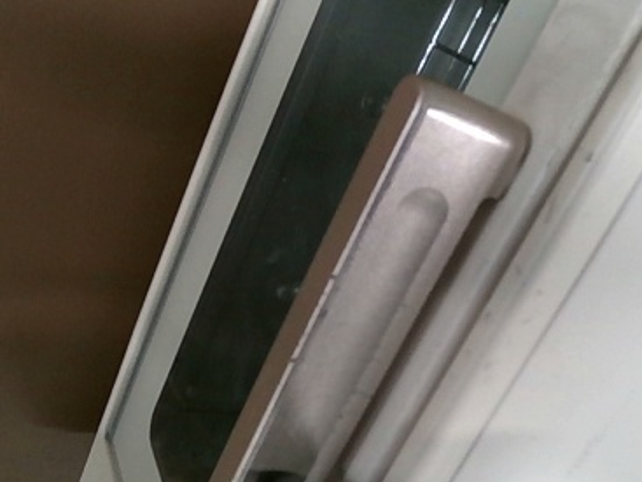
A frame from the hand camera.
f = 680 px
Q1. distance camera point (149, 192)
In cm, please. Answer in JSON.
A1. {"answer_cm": 30.7}

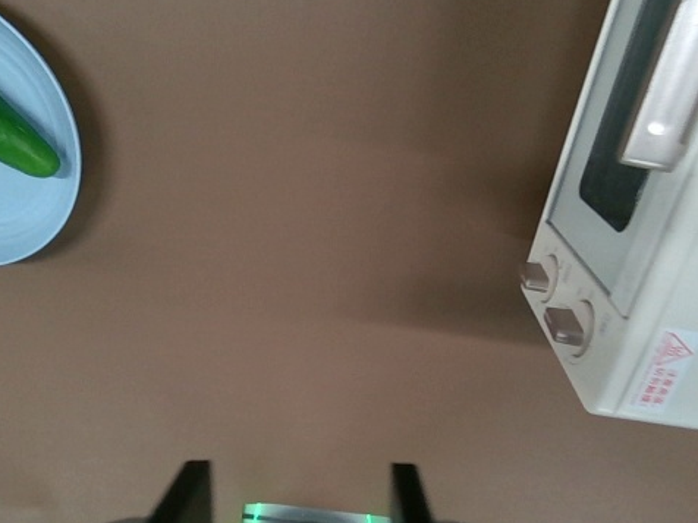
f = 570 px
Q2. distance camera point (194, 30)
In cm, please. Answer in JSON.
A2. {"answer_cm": 43.2}

